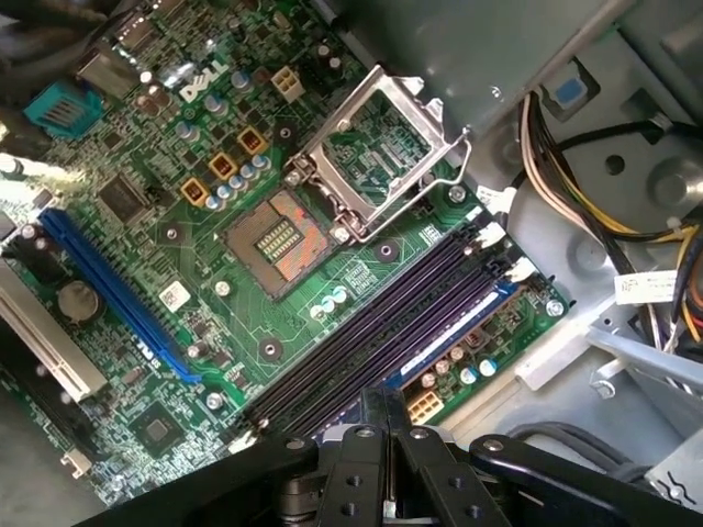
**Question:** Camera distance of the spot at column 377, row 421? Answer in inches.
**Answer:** 5.1 in

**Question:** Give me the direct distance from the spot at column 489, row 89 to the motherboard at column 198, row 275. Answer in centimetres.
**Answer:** 15.5 cm

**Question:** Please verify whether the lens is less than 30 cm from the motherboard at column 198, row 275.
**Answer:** yes

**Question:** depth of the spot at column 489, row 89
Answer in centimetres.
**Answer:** 14.3 cm

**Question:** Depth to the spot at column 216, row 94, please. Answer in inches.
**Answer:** 8.1 in

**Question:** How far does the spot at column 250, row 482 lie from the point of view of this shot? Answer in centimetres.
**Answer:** 9.2 cm

